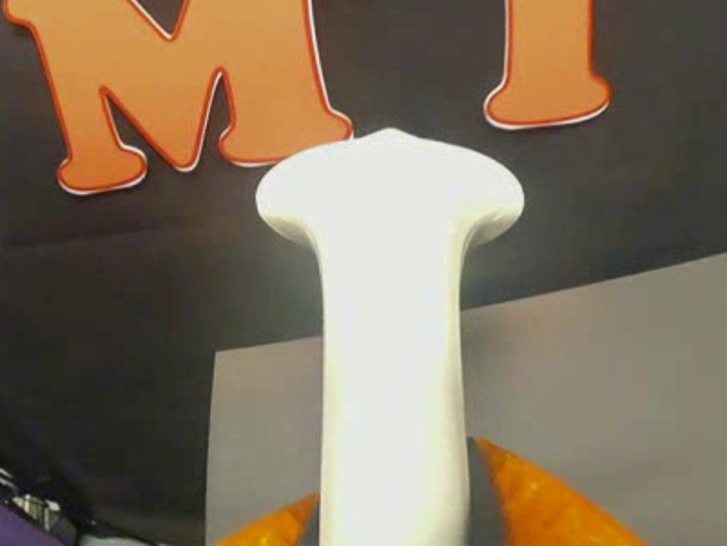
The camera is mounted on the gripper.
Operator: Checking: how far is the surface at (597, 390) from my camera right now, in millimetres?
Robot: 317 millimetres
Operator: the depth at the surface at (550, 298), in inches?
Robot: 15.9 inches
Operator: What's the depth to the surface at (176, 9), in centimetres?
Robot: 57.3 centimetres
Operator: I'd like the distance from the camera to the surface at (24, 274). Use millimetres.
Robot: 747 millimetres
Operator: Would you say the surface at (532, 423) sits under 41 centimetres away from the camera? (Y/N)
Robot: Y
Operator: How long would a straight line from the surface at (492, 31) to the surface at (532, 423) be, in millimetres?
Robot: 528 millimetres
